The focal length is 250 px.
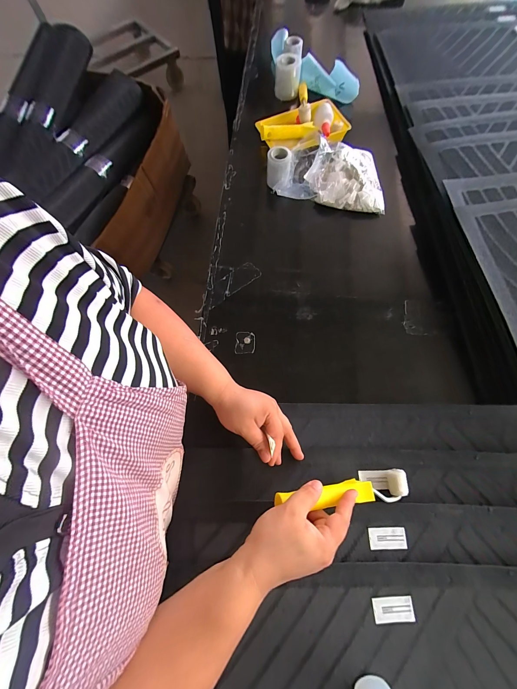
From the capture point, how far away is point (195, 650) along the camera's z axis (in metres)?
0.226

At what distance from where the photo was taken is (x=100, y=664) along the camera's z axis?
182 mm

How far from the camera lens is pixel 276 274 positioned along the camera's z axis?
522 mm

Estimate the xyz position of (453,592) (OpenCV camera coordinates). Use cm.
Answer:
(25.1, 32.0, 32.6)

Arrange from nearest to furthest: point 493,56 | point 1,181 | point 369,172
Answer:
point 1,181 → point 369,172 → point 493,56

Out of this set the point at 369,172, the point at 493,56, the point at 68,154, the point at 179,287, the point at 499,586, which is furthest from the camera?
the point at 179,287

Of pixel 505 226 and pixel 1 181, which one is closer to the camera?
pixel 1 181

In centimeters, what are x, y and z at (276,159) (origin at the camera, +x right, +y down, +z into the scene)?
(3.8, -38.7, 52.9)

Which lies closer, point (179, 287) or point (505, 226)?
point (505, 226)

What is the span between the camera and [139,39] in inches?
67.82

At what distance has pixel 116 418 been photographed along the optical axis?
21.7 centimetres

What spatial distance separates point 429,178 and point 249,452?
2.096 feet

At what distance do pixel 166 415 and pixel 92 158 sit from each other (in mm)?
1185

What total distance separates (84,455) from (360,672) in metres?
0.421

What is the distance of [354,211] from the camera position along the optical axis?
0.556m

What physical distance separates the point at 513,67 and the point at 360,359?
93.3 cm

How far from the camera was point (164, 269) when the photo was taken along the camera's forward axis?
146.1 cm

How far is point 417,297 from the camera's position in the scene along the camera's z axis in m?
0.493

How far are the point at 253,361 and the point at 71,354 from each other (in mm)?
302

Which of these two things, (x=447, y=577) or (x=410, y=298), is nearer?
(x=447, y=577)

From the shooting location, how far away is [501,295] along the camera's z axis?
429mm

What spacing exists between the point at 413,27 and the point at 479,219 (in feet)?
2.461

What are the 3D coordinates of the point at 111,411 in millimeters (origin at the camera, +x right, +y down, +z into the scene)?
(-123, 56, 212)
